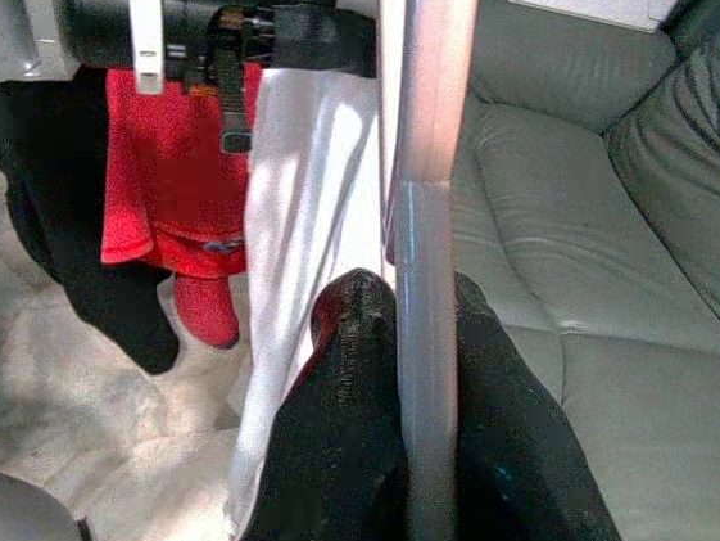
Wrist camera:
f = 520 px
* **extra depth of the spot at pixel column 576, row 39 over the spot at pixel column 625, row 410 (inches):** 13.5
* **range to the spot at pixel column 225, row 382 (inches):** 35.2
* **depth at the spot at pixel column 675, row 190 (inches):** 31.2
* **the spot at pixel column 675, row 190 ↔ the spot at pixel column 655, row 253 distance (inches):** 4.3
